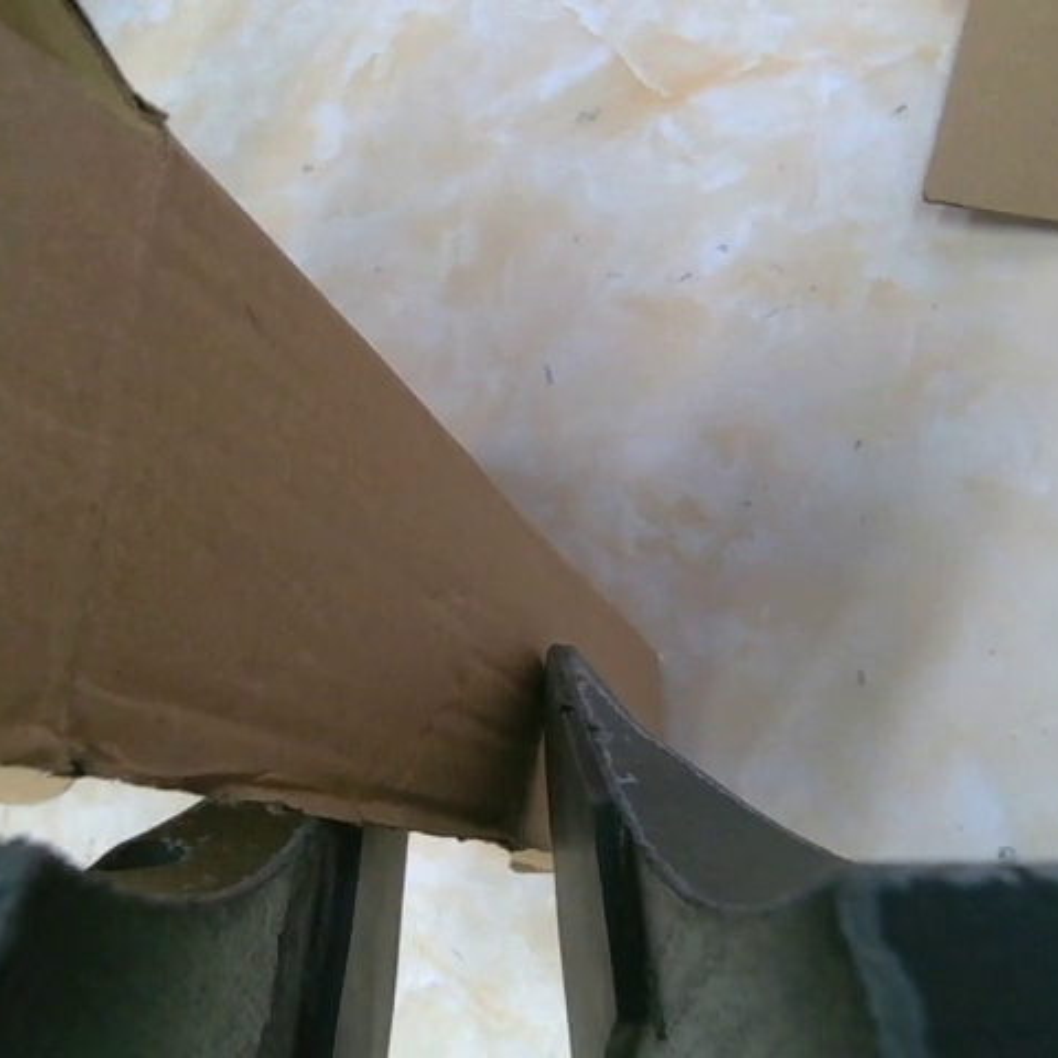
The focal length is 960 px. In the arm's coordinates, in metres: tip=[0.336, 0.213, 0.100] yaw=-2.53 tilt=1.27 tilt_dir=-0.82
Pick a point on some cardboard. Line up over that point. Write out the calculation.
Cardboard: at (27, 505)
Where the gripper would land: (636, 745)
Gap right in the image ≈ 0.010 m, after correcting for the viewing angle (in raw pixels, the point is left of the landing spot)
Gap up in the image ≈ -0.010 m, after correcting for the viewing angle (in raw pixels, the point is above the landing spot)
Image right, in the arm's axes = (cos(yaw), sin(yaw)) = (cos(-2.53), sin(-2.53)) = (-0.819, -0.574)
Image up, in the arm's axes = (-sin(yaw), cos(yaw)) = (0.574, -0.819)
Move = gap right × image right + gap up × image up = 0.010 × (-0.819, -0.574) + (-0.010) × (0.574, -0.819) = (-0.014, 0.002) m
Target = tip + move = (0.336, 0.213) + (-0.014, 0.002) = (0.322, 0.215) m
Length of the move = √((-0.014)² + 0.002²) = 0.014 m
Lined up before the move (within 0.02 m)? 0.014 < 0.02, so yes
